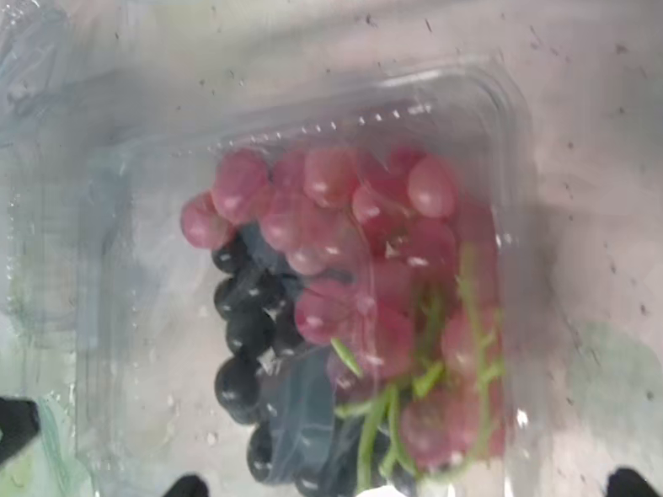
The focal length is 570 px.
Work out which of the surface at 67,156 and the surface at 632,387 is closer to the camera.
1) the surface at 67,156
2) the surface at 632,387
2
How far does the surface at 342,432 lie from the point of view of this shot?
1) 502 millimetres
2) 168 millimetres
3) 290 millimetres
2
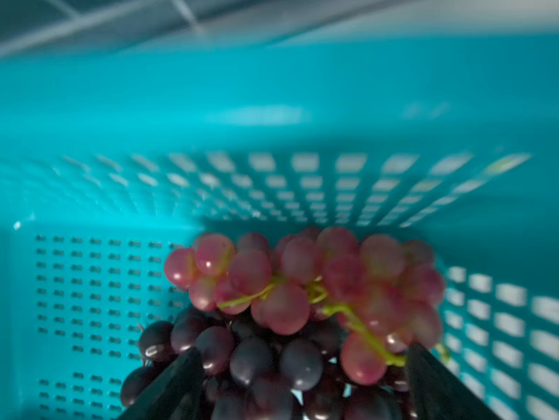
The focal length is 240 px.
How far does the surface at 161,352 lie from the point of view of this shot?
1) 122 millimetres
2) 225 millimetres
3) 415 millimetres
4) 66 millimetres
1
